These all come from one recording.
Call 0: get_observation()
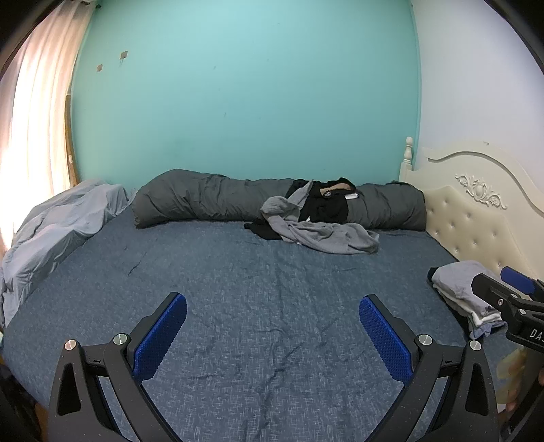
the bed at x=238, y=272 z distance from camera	75.5 cm.
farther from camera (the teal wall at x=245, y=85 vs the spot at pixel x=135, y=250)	The teal wall at x=245, y=85.
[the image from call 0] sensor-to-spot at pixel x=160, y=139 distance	120.7 cm.
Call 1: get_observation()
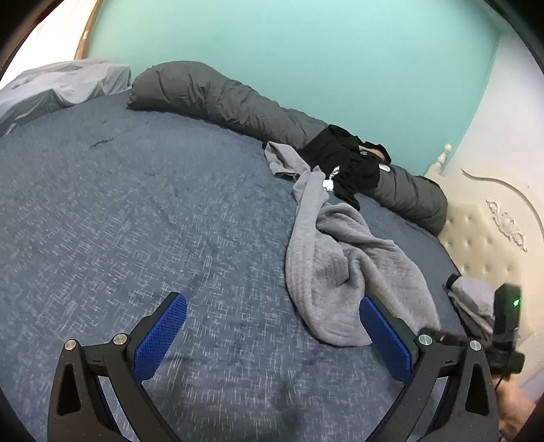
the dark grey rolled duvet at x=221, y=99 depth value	69.2 cm.
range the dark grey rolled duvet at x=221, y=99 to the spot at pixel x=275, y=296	76.5 cm.
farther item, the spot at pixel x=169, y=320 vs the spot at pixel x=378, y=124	The spot at pixel x=378, y=124.
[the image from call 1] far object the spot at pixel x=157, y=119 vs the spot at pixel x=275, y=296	The spot at pixel x=157, y=119.
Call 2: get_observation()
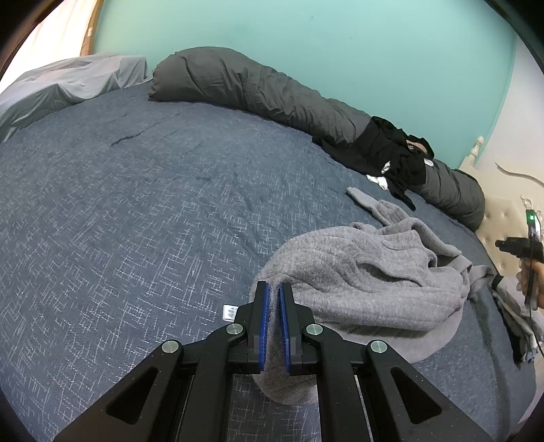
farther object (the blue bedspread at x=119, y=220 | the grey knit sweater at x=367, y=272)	The blue bedspread.
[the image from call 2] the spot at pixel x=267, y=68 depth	64.6 cm.
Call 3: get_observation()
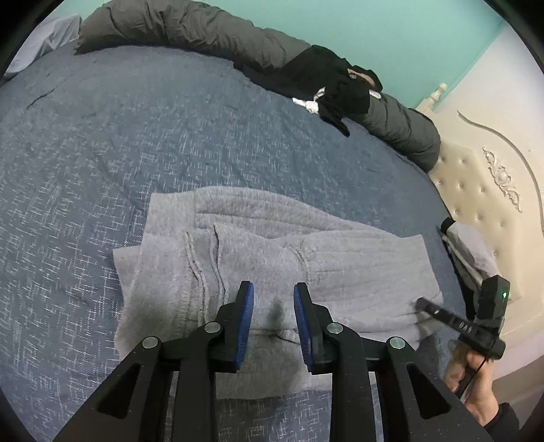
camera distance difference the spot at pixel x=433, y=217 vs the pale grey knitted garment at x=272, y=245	49.0 cm.
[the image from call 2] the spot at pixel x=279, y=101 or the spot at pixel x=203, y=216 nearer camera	The spot at pixel x=203, y=216.
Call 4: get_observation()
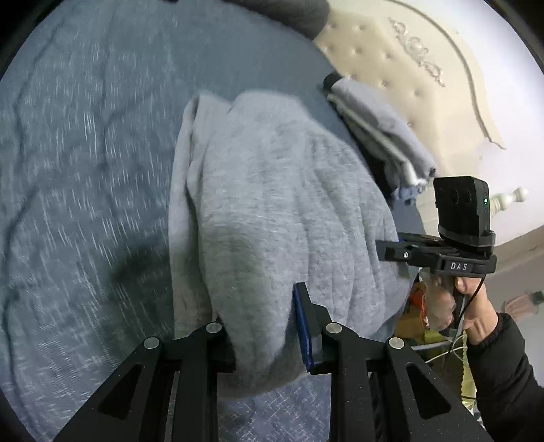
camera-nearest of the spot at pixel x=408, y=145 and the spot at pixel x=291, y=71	The spot at pixel x=408, y=145.
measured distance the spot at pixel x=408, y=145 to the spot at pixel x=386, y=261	32.0 cm.
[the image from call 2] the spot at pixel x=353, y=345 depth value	6.9 cm.
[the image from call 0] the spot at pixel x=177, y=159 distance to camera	127.7 cm.
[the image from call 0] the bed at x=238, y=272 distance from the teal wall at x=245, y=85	111.7 cm.
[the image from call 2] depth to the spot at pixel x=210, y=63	51.4 cm.
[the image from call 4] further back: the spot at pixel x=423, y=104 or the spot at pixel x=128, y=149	The spot at pixel x=423, y=104.
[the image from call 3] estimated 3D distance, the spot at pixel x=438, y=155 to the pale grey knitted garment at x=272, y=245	120.6 cm.
